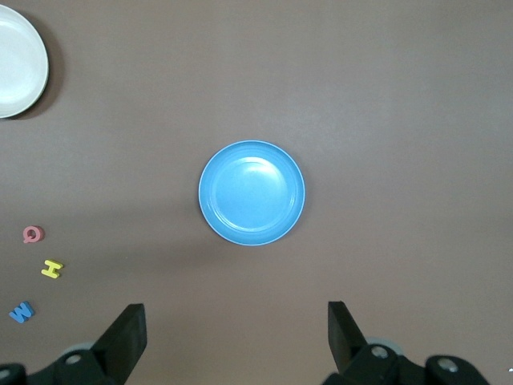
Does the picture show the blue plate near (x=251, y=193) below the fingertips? no
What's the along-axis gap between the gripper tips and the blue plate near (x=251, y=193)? 437 mm
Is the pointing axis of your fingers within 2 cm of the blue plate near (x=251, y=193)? yes
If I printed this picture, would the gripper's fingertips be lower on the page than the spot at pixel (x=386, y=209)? yes
